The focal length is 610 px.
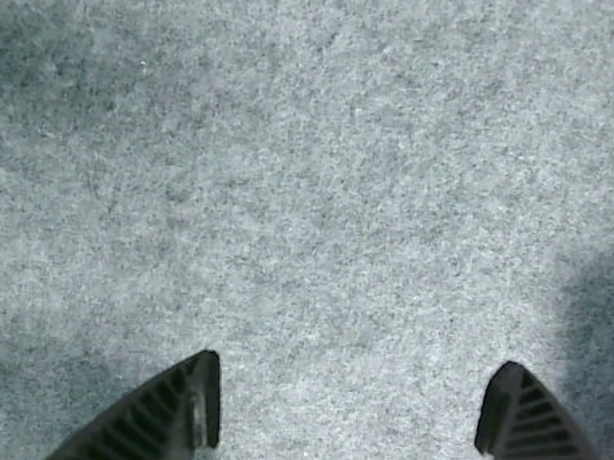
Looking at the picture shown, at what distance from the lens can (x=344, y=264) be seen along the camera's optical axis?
228 millimetres

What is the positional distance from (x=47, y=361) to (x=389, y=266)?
0.439 ft

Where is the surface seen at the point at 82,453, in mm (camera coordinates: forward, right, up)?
(89, -34, -34)

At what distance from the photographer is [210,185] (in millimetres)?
220

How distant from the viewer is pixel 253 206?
22.3cm

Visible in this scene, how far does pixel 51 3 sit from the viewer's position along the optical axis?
208mm

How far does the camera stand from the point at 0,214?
215mm

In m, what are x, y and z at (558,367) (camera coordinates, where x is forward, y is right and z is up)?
(0.241, 0.098, -0.054)

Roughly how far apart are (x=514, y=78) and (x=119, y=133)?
0.467 feet

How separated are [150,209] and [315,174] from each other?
6.1cm

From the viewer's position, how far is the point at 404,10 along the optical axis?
0.722ft

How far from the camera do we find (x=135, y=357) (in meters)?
0.226

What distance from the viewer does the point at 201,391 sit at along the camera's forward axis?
115 millimetres

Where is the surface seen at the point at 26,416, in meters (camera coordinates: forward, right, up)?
(0.225, -0.107, -0.071)

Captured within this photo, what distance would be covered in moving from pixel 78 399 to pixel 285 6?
16.3 centimetres

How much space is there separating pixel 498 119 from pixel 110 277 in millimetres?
153

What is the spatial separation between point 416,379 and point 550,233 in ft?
0.244

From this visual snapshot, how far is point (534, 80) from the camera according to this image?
226 millimetres
